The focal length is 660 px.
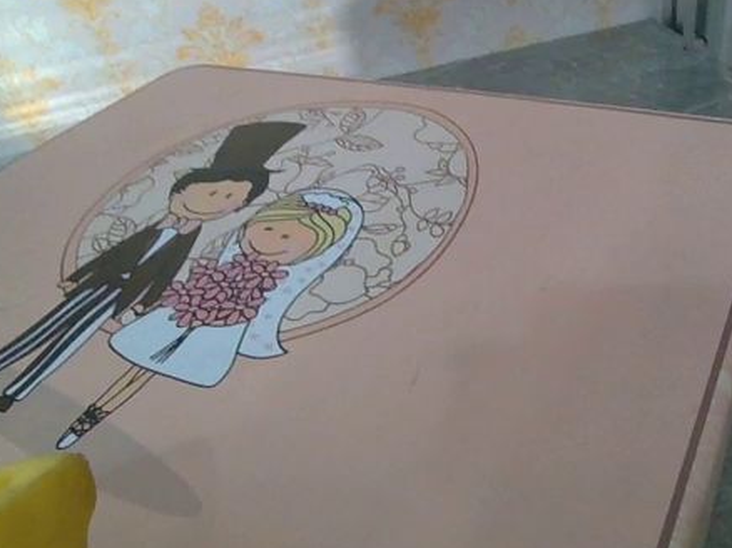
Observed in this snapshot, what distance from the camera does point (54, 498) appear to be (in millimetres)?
90

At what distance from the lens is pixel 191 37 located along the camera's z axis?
45.5cm

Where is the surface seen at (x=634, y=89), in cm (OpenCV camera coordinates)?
(16.0, -11.0, 37.2)

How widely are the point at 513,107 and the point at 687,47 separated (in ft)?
0.91

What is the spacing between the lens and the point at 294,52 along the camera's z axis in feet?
1.54

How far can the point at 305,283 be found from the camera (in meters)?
0.16

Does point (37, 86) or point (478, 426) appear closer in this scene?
point (478, 426)

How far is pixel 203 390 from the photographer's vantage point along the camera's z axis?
136mm

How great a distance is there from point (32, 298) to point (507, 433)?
0.417ft

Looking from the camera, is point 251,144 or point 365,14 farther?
point 365,14

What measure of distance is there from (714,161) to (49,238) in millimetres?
185

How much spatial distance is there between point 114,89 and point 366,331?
401 mm

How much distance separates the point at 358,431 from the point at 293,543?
2.2 cm

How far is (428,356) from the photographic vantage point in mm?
130

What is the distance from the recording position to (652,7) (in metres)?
0.47

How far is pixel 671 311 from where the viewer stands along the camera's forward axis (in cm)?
12.5

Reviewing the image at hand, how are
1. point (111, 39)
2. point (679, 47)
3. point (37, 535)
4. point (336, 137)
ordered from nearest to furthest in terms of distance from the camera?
point (37, 535) < point (336, 137) < point (679, 47) < point (111, 39)

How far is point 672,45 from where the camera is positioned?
406mm

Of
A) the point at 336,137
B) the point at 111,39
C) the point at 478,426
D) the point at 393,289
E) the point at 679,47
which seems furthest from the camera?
the point at 111,39

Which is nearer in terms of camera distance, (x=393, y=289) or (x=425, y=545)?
(x=425, y=545)

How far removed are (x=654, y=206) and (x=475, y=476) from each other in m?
0.08

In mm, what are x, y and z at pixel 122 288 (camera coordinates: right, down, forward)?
(-61, 3, 170)

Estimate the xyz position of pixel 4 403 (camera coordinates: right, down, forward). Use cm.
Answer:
(-7.6, 2.7, 14.6)
